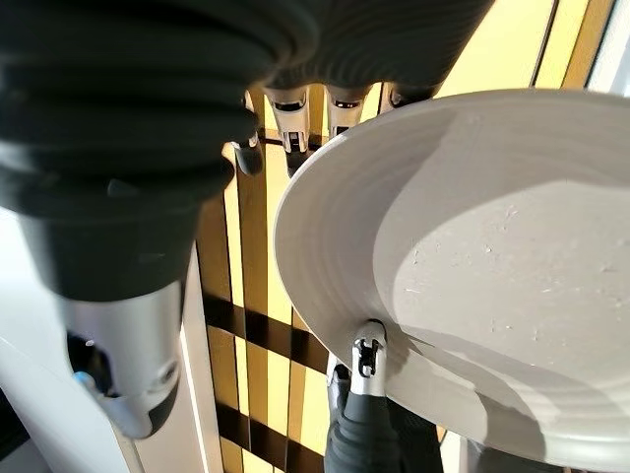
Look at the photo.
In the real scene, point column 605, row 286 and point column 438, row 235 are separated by 0.048 metres, point to point.
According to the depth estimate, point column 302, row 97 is 0.116 metres from the camera.
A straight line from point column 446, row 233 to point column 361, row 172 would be 0.037 metres long.
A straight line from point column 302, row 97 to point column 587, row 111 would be 0.084 metres long.
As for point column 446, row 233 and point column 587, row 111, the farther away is point column 446, row 233.
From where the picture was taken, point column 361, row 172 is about 0.097 metres away.
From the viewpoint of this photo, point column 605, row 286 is 0.092 metres away.
